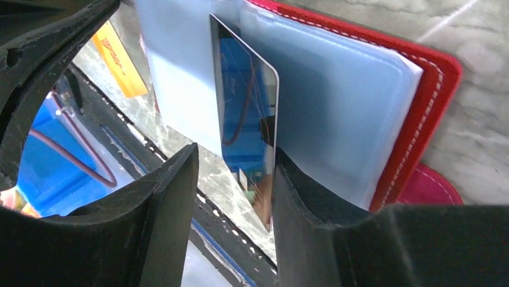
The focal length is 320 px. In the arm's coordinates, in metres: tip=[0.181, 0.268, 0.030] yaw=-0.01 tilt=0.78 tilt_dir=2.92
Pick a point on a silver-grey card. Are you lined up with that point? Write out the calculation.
Silver-grey card: pixel (251, 113)
Where the gripper would land if lowered vertically: (240, 145)
Error right in the picture ≈ 0.004 m
Error up in the picture ≈ 0.019 m
Picture right, in the arm's axes = (cos(yaw), sin(yaw)) = (cos(-0.01), sin(-0.01)) = (1.000, -0.010)
Picture up, in the arm's axes = (-sin(yaw), cos(yaw)) = (0.010, 1.000)
Move = error right × picture right + error up × picture up = 0.004 × (1.000, -0.010) + 0.019 × (0.010, 1.000) = (0.004, 0.019) m
New position = tip + move = (0.181, 0.268) + (0.004, 0.019) = (0.185, 0.287) m
Distance to move = √(0.004² + 0.019²) = 0.019 m
Lined up (within 0.02 m)? 0.019 < 0.02, so yes
